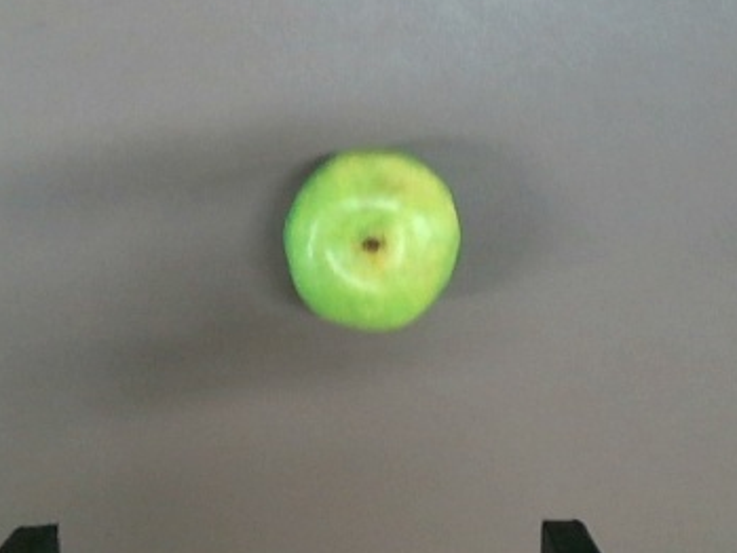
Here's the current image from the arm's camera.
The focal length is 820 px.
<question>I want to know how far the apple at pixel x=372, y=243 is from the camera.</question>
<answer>about 0.338 m</answer>
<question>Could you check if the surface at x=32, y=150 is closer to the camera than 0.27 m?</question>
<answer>nope</answer>
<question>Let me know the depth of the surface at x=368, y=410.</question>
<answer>about 0.428 m</answer>
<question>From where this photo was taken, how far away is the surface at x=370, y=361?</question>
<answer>about 0.421 m</answer>
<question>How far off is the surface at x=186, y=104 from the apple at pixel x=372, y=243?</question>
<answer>about 0.123 m</answer>
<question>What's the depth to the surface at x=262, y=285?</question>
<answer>about 0.411 m</answer>
